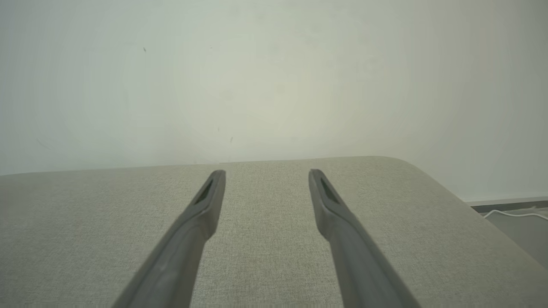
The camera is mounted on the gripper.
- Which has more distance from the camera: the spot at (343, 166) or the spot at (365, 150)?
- the spot at (365, 150)
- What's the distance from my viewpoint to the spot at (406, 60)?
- 52.5 cm
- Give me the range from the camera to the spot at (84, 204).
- 31.8 cm
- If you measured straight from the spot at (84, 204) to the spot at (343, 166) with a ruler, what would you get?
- 45.6 cm
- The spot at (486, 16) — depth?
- 48.7 cm
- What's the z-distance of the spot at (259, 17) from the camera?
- 47.6 cm
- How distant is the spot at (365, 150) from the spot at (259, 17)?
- 45.8 cm
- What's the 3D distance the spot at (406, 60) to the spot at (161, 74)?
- 62.0 cm
